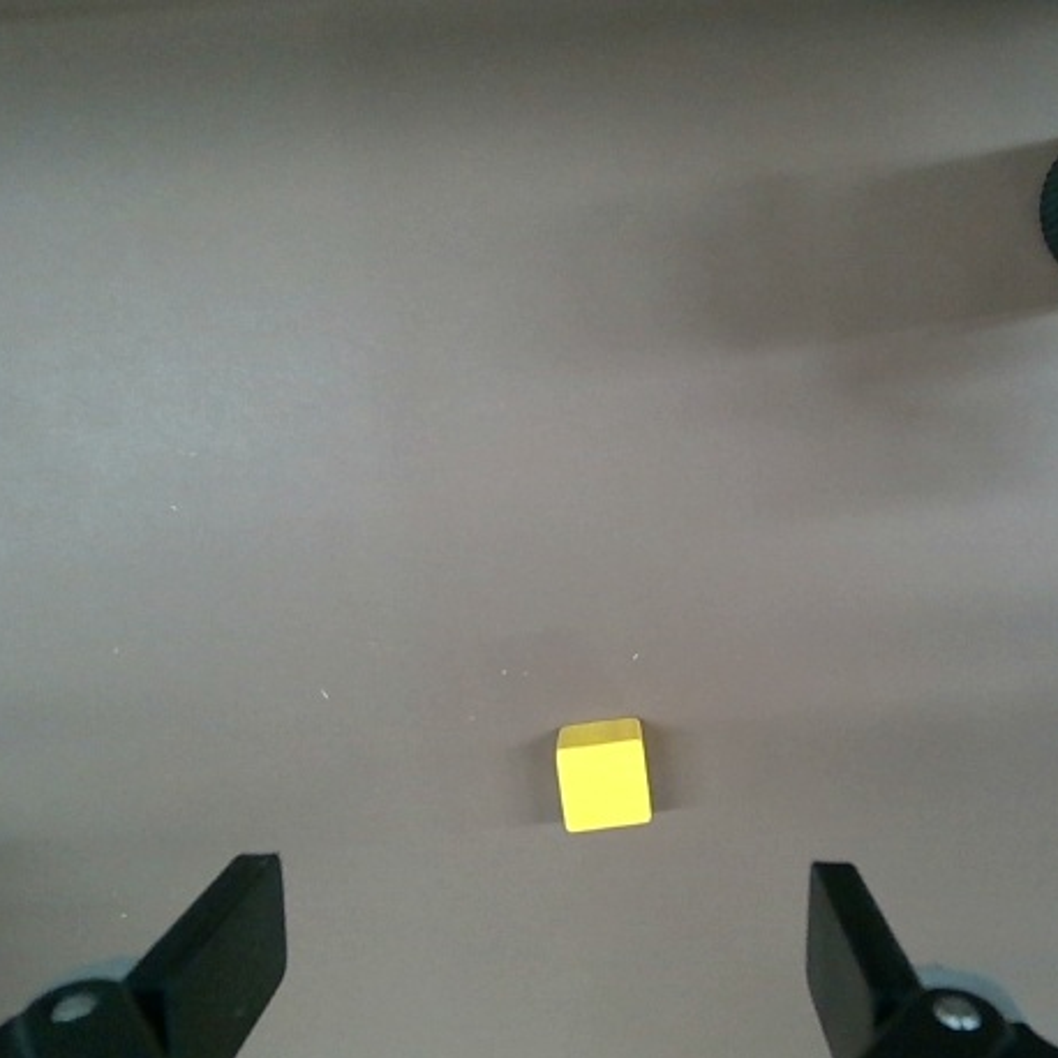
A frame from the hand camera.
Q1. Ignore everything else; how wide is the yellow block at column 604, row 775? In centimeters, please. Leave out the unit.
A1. 5.1

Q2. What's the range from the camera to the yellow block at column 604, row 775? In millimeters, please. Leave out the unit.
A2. 502

